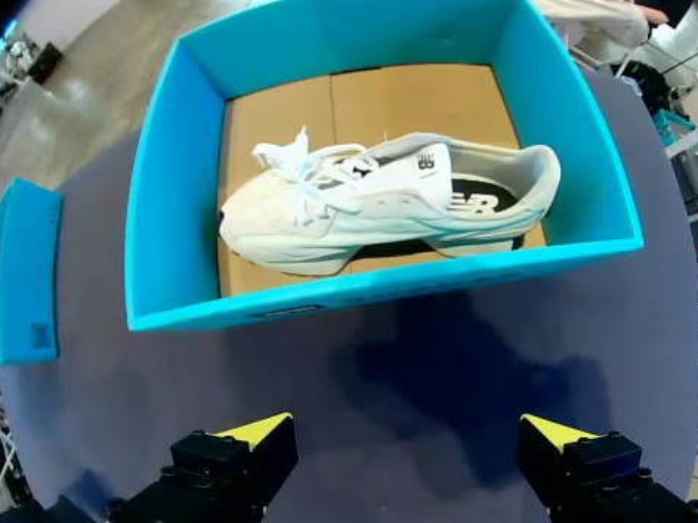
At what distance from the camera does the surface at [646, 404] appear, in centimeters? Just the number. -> 23
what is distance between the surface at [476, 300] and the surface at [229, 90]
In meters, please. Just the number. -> 0.40
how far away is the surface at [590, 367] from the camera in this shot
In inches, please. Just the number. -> 10
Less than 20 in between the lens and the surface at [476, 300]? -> yes
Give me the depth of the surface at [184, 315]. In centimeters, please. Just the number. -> 17
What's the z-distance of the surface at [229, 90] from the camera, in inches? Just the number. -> 14
